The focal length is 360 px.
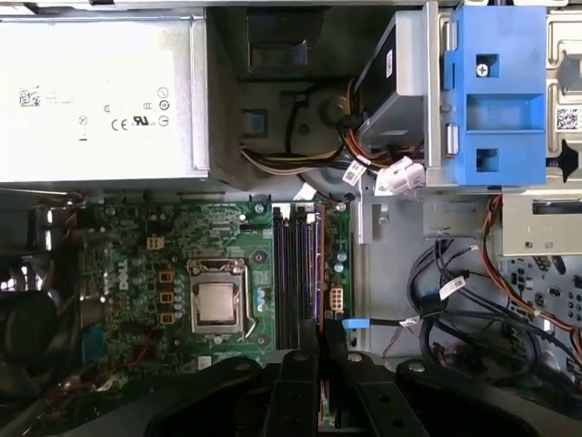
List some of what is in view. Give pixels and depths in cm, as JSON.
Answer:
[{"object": "blue drive bracket", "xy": [496, 91], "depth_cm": 16.3}, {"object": "power supply", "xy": [101, 91], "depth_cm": 17.3}, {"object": "processor", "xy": [216, 303], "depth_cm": 31.6}]

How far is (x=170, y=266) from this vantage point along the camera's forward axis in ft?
1.05

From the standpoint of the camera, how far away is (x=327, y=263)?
313 mm

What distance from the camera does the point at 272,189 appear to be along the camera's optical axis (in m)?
0.33

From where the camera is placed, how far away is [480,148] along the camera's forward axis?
0.541ft

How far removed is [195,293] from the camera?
12.40 inches

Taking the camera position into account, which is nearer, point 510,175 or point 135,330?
point 510,175

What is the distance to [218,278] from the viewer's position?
0.32 m

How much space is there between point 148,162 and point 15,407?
16.6 centimetres

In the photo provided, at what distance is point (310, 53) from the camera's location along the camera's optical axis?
176 mm

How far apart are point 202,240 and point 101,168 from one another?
0.15 metres

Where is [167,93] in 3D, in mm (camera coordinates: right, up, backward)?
(-60, 62, -173)

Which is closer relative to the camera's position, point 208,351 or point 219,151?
point 219,151

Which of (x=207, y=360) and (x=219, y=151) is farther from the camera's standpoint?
(x=207, y=360)

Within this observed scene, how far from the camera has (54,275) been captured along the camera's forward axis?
24.2 centimetres

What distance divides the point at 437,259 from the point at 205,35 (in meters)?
0.26

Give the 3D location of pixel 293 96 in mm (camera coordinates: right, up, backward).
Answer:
(1, 114, -325)

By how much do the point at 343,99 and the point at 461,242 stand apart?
0.17 m
